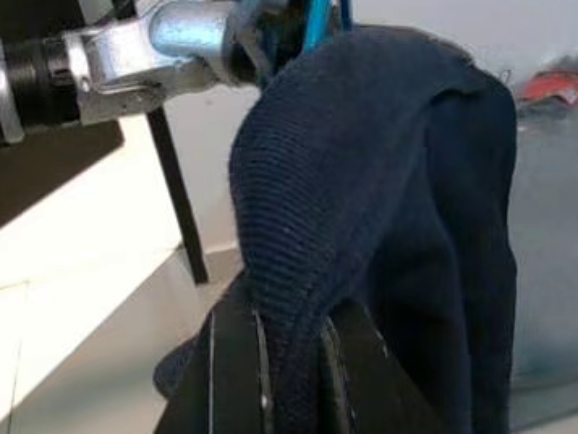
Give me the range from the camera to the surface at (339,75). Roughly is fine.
Somewhere near 4 inches.
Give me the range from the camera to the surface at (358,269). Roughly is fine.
Somewhere near 4 inches.
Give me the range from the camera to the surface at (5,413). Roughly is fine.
Somewhere near 44 inches.
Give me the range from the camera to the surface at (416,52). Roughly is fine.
Somewhere near 5 inches.
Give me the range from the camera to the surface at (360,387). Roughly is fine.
Somewhere near 3 inches.
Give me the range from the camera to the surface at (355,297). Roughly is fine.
Somewhere near 4 inches.
